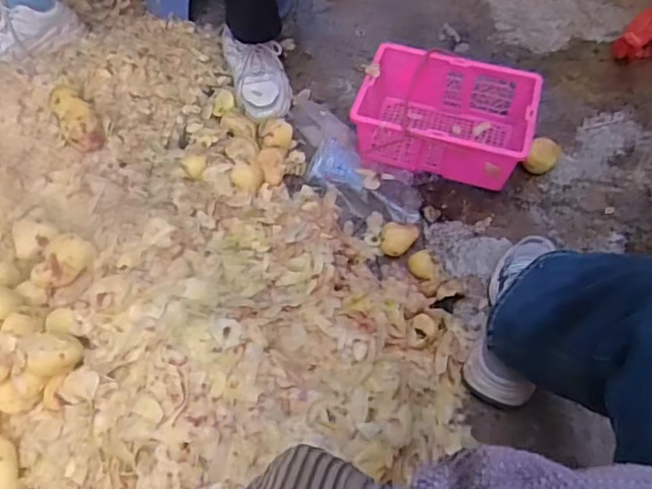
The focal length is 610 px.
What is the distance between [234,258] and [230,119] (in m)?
0.34

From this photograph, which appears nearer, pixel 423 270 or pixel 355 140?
pixel 423 270

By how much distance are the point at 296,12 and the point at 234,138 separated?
40.7 centimetres

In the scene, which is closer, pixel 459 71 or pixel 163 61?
pixel 459 71

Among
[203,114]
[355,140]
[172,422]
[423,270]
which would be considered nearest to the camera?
[172,422]

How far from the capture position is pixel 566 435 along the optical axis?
806mm

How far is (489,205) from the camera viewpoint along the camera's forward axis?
3.338ft

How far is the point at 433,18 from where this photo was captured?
1.30 m

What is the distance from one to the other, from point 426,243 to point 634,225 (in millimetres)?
342

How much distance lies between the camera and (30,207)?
3.290 ft

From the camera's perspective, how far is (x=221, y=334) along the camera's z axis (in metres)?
0.75

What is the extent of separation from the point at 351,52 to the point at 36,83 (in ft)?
1.98

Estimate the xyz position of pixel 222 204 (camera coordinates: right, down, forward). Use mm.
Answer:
(-172, -66, 1003)

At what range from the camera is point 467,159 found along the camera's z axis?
95.6 centimetres

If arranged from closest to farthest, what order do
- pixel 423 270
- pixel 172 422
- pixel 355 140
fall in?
pixel 172 422
pixel 423 270
pixel 355 140

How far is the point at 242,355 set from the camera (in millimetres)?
730

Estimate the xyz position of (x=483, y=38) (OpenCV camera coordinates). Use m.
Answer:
(0.329, -0.429, 1.263)

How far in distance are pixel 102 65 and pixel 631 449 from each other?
3.673 feet

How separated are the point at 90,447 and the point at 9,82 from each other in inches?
27.76

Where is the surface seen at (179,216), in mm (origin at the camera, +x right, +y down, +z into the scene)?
(-230, -44, 948)

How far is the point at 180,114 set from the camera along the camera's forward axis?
1.17 m

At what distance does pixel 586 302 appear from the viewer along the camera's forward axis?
0.53 m

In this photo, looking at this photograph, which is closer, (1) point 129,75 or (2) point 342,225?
(2) point 342,225
